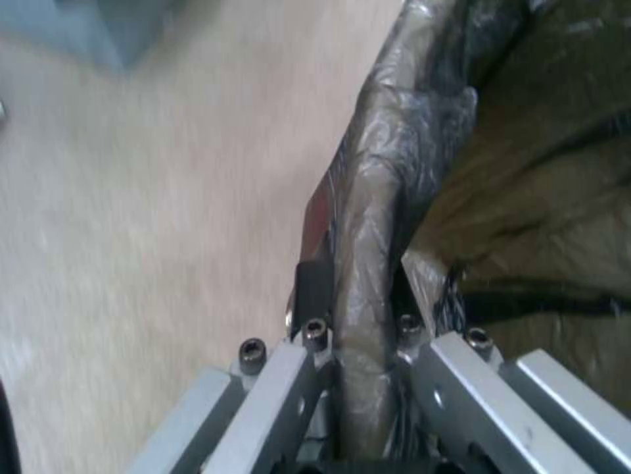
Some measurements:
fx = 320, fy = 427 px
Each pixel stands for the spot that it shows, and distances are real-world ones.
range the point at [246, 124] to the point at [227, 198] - 111 millimeters
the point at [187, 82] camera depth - 544 millimeters
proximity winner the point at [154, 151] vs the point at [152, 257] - The point at [152, 257]
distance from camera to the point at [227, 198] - 458 millimeters
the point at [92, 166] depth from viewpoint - 467 millimeters
